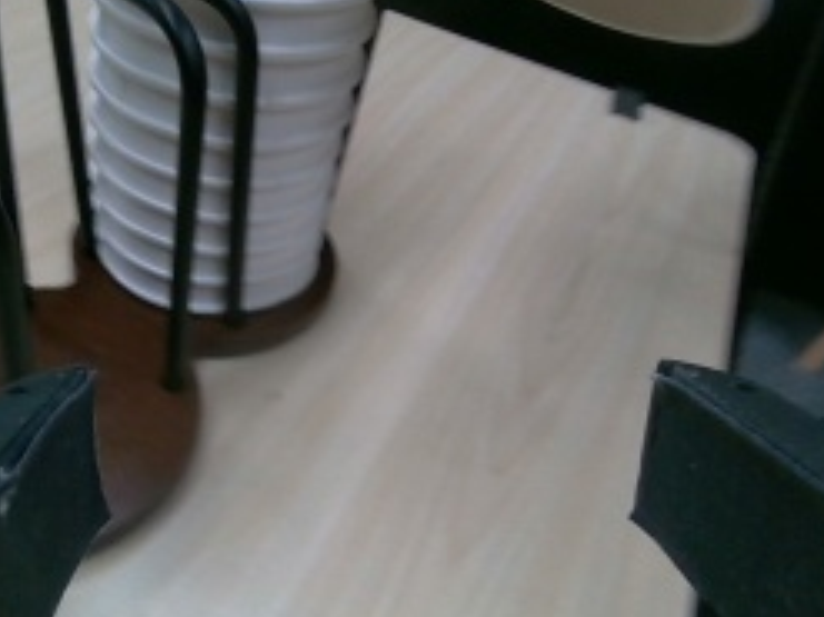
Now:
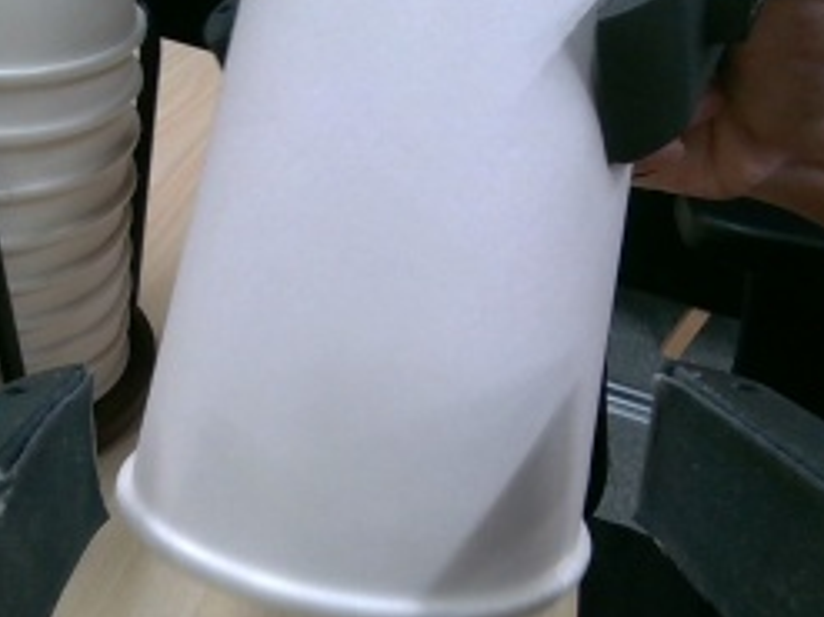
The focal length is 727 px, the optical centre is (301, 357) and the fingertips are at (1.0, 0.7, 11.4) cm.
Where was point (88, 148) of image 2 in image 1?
[328, 71]
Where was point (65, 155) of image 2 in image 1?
[312, 74]
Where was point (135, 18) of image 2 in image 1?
out of view
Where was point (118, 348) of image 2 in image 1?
[314, 253]
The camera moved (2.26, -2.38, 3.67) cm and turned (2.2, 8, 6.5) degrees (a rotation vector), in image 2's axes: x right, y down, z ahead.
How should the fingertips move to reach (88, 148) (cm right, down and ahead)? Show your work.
In image 1: (328, 71)
Lens distortion: small
Corrected for the turn = (328, 71) rotated by (-2.2, -8, -6.5) degrees = (196, 105)
Shift in x = 196 − 88 = 108 px
Pixels from centre = 196 − 301 = -105 px
Depth = (focal length × move right − pixels from centre × move ahead) ÷ shift = (727 × 2.26 − (-105) × 3.67) ÷ 108 = (1643.02 − (-385.35)) ÷ 108 = 2028.37 ÷ 108 = 18.8 cm
Right of the camera = (x − centre x) × depth ÷ focal length = (88 − 301) × 18.8 ÷ 727 = -5.5 cm
Down from the camera = (y − centre y) × depth ÷ focal length = (148 − 357) × 18.8 ÷ 727 = -5.4 cm
From the fingertips = (right, down, depth) − fingertips = (-5.5, -5.4, 18.8) − (1.0, 0.7, 11.4) = (-6.5, -6.1, 7.4) cm
Between the fingers? no
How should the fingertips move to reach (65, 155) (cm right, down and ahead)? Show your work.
In image 1: (312, 74)
Lens distortion: small
Corrected for the turn = (312, 74) rotated by (-2.2, -8, -6.5) degrees = (180, 109)
Shift in x = 180 − 65 = 115 px
Pixels from centre = 180 − 301 = -121 px
Depth = (focal length × move right − pixels from centre × move ahead) ÷ shift = (727 × 2.26 − (-121) × 3.67) ÷ 115 = (1643.02 − (-444.07)) ÷ 115 = 2087.09 ÷ 115 = 18.1 cm
Right of the camera = (x − centre x) × depth ÷ focal length = (65 − 301) × 18.1 ÷ 727 = -5.9 cm
Down from the camera = (y − centre y) × depth ÷ focal length = (155 − 357) × 18.1 ÷ 727 = -5.0 cm
From the fingertips = (right, down, depth) − fingertips = (-5.9, -5.0, 18.1) − (1.0, 0.7, 11.4) = (-6.9, -5.7, 6.7) cm
Between the fingers? no
